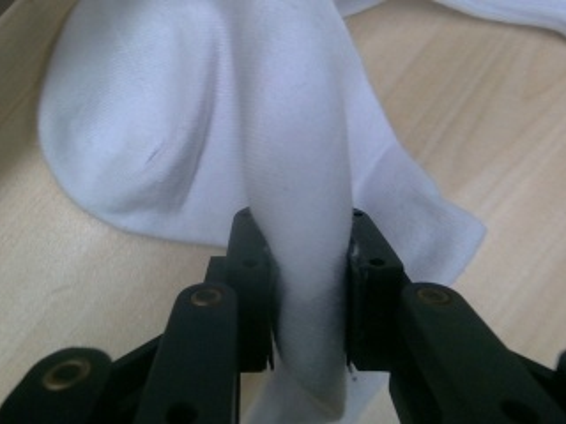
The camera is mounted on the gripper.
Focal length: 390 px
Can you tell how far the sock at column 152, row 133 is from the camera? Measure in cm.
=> 9.0 centimeters
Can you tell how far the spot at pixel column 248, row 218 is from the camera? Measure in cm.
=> 9.5 centimeters
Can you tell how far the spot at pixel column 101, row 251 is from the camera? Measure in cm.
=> 11.1 centimeters
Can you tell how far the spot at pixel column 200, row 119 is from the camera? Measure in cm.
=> 9.2 centimeters
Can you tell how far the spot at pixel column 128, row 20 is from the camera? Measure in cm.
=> 8.8 centimeters
